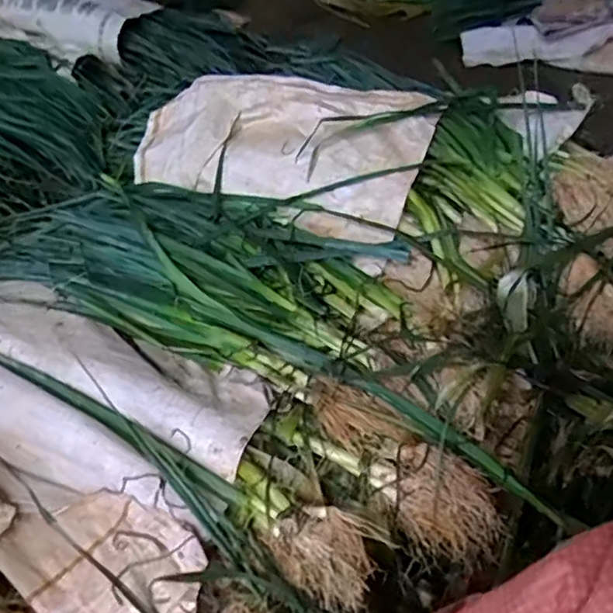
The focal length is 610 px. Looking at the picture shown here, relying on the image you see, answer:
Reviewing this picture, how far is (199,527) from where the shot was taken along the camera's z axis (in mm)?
557

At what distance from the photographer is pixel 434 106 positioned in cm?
90.2

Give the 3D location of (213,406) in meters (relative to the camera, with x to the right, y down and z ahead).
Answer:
(-0.097, 0.104, 0.632)

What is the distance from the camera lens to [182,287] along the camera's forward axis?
757 mm

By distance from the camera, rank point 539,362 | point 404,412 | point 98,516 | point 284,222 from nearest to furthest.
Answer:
point 98,516 → point 404,412 → point 539,362 → point 284,222

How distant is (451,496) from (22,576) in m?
0.403

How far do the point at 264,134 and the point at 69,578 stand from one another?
2.176 feet

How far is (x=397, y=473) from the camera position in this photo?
607 millimetres

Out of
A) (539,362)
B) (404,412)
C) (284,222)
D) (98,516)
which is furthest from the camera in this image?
(284,222)

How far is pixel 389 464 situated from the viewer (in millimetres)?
613

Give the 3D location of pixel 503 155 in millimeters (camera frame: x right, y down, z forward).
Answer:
(277, -213, 856)

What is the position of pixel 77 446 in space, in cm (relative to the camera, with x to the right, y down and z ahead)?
(-23.5, 14.4, 62.3)

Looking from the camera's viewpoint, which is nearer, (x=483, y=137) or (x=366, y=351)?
(x=366, y=351)

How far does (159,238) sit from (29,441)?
31.1 centimetres

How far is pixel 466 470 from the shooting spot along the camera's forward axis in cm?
61.3

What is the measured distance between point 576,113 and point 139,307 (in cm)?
73.2

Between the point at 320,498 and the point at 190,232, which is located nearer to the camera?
the point at 320,498

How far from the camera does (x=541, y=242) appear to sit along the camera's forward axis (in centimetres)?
77.5

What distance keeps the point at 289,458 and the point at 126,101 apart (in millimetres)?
932

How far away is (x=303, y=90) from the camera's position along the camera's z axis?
37.43 inches

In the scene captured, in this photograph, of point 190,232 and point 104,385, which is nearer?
point 104,385

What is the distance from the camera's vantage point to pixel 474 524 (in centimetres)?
59.8

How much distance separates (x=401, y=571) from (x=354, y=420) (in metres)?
0.179
